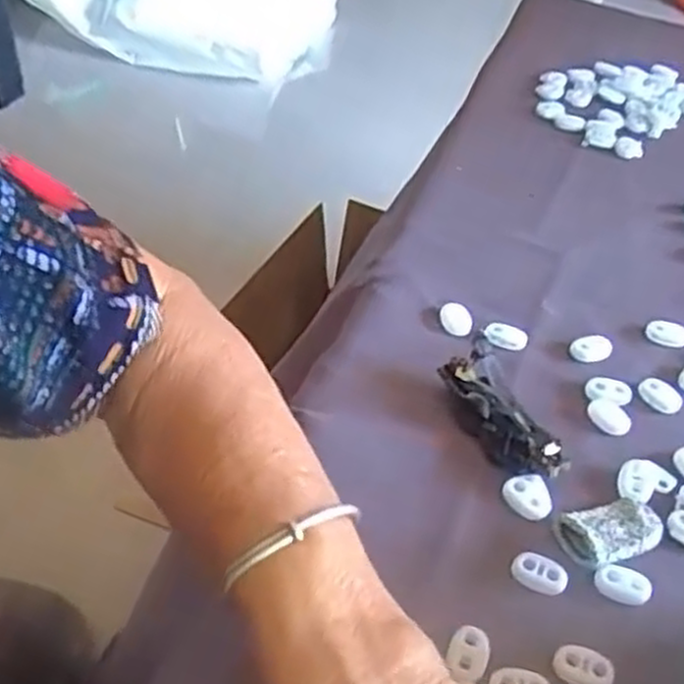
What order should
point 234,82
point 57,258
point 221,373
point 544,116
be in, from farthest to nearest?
point 234,82 → point 544,116 → point 221,373 → point 57,258

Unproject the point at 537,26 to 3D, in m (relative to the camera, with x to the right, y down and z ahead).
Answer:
(0.177, -0.277, 0.739)

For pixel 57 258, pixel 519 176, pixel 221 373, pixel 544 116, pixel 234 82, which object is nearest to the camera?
pixel 57 258

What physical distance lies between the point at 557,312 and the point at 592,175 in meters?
0.169

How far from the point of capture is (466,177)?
543mm

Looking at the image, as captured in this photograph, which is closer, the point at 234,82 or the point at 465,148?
the point at 465,148

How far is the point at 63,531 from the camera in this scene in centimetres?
59.9

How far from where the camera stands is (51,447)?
59.6 cm

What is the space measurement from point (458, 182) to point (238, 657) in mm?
365

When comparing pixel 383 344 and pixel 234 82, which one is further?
pixel 234 82

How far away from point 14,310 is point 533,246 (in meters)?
0.323

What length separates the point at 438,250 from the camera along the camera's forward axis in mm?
464

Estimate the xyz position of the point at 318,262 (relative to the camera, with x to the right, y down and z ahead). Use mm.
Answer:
(-24, -85, 904)

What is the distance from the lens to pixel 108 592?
597 mm

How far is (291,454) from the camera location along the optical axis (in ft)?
0.864

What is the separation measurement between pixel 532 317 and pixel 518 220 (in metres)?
0.093

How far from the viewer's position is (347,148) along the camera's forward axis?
6.704 ft

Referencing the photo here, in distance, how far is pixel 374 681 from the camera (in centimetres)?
20.4

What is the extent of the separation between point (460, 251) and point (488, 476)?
0.543 ft

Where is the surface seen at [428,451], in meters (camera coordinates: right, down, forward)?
(0.041, 0.052, 0.356)

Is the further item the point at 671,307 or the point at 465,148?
the point at 465,148

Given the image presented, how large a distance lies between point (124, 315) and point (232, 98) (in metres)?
1.536

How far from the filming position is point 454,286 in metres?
0.441
